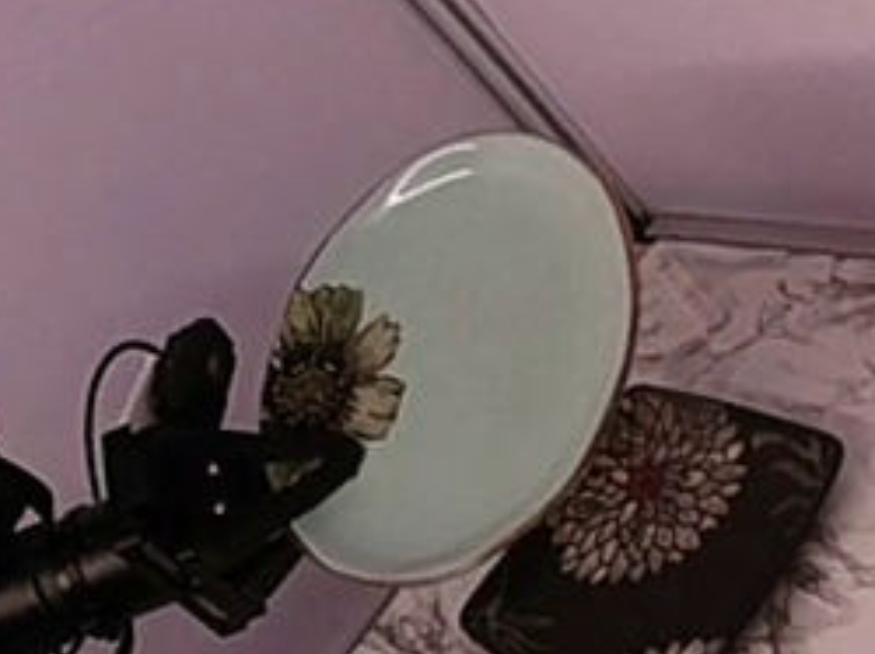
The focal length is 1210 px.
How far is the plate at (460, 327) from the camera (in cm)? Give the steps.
Physical span ≈ 20.4 cm
Edge pixels: (342, 570), (554, 148)
Apparent span = √((554 − 342)² + (570 − 148)²) = 472 px
Depth = focal length × physical span / apparent span = 1210 × 20.4 / 472 = 52.3 cm
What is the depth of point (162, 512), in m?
0.509
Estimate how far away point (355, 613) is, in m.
0.864
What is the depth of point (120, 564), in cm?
51.1
